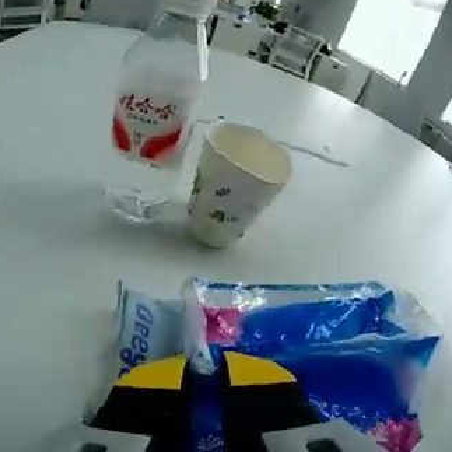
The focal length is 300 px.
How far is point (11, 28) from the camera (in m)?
1.706
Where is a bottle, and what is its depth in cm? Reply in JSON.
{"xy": [164, 66], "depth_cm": 14.5}
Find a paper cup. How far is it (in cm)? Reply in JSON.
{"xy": [223, 168], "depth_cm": 18.3}
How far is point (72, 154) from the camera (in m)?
0.266
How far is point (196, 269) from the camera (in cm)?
21.8
